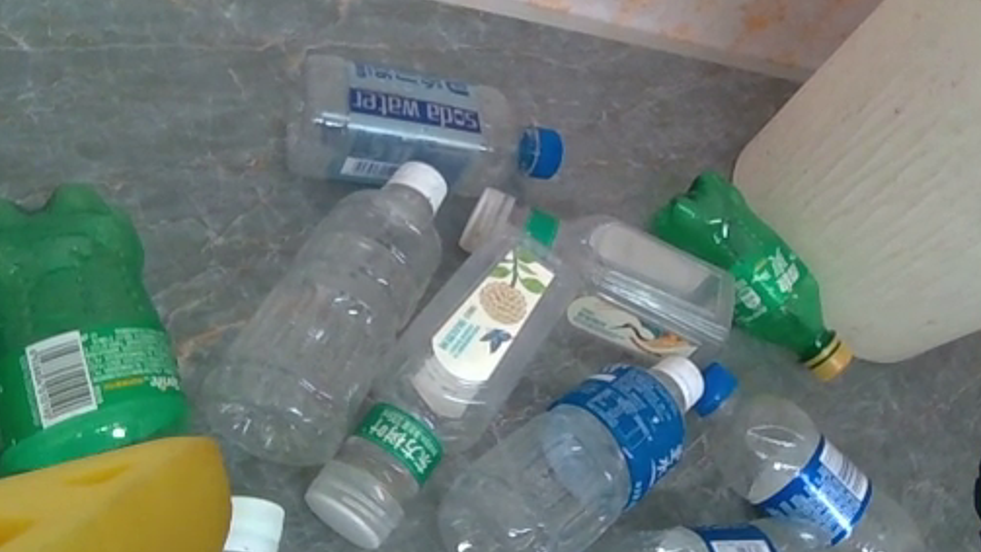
To decrease the gap between the green bottle near (706, 221) and the blue-capped bottle near (365, 119) by moving only the green bottle near (706, 221), do I sweep it right or left in the image?
Left

Which direction, right or left in the image, do you nudge the green bottle near (706, 221) to move it nearer the blue-capped bottle near (365, 119)?
Left

For a grab at the centre of this view, which way should the robot correct to get the barcode sticker near (57, 361), left or right?
Left

Suppose the white cap near (256, 527) is rotated so it points at the barcode sticker near (57, 361). Does it then point left or right in the camera's view?
Left

Which statement about distance from the camera is true: the green bottle near (706, 221) is nearer or the white cap near (256, 527) is nearer?
The white cap is nearer

If a depth cutoff kept only the closer of the white cap near (256, 527) and the green bottle near (706, 221), would the white cap near (256, 527) be kept?
Yes

